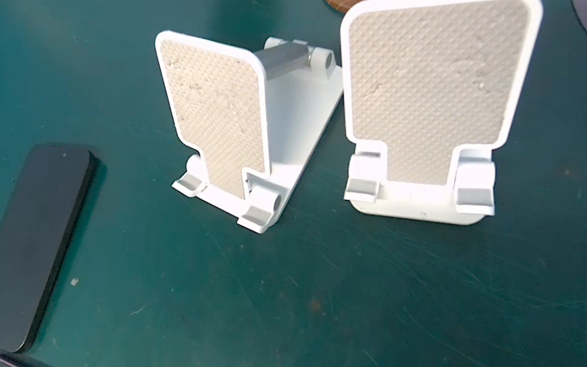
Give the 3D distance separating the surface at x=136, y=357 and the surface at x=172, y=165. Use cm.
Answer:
12.3 centimeters
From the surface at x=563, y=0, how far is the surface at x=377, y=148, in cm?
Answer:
14.3 centimeters
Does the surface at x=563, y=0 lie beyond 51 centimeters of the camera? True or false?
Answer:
false
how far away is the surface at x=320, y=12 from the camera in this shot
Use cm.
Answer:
30.6 centimeters
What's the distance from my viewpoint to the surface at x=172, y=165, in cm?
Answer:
28.0 centimeters
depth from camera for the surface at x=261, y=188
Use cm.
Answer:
24.4 centimeters
